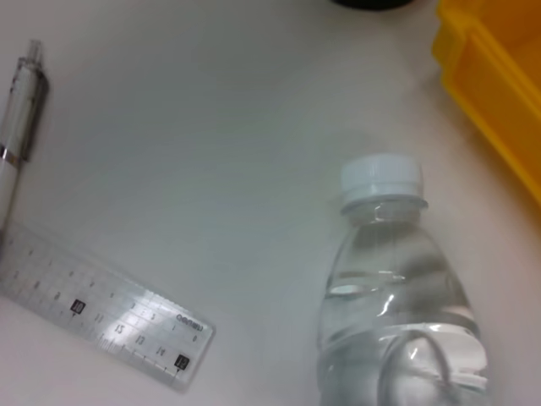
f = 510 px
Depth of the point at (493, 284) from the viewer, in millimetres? Roughly 221 millimetres from the viewpoint.
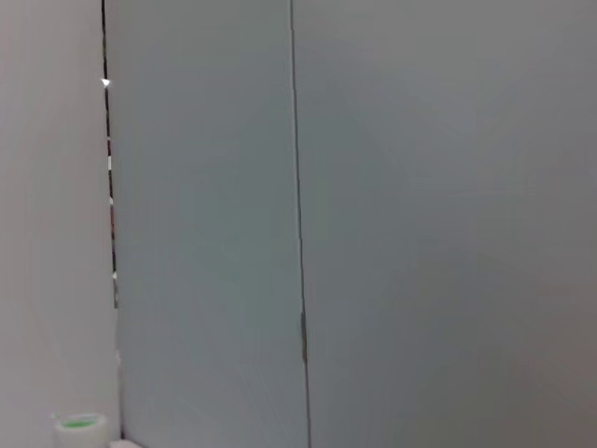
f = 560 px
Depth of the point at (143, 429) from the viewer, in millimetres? Roughly 774 millimetres from the viewpoint.
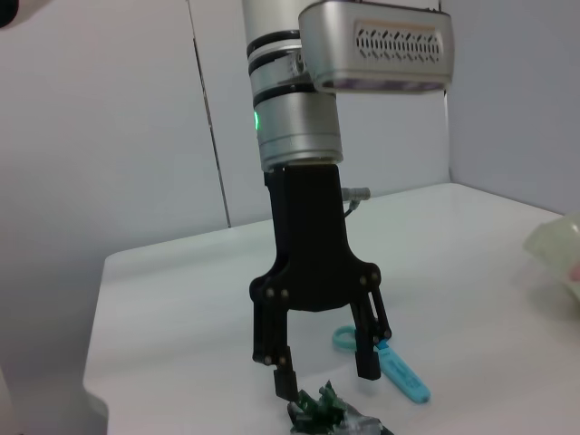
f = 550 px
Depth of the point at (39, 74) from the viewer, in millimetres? Roughly 787 millimetres from the viewpoint.
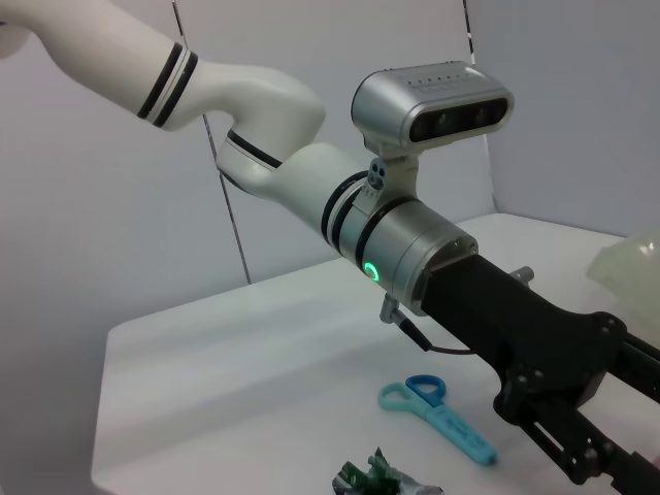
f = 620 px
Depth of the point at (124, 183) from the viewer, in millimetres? Roughly 832 millimetres from the viewpoint.
